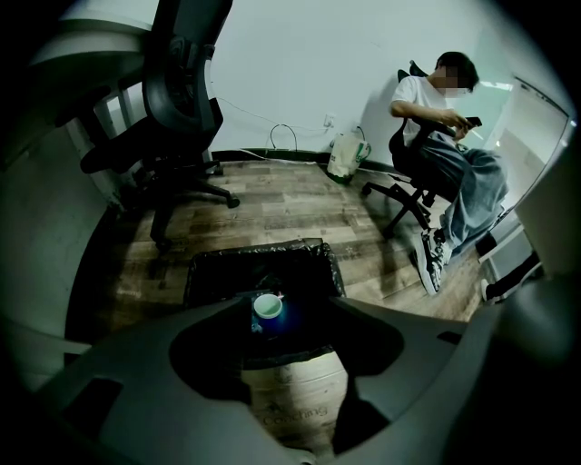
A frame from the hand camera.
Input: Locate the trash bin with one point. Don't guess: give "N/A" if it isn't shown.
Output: (313, 263)
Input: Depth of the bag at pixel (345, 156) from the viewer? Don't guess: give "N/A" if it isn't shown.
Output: 850 millimetres.
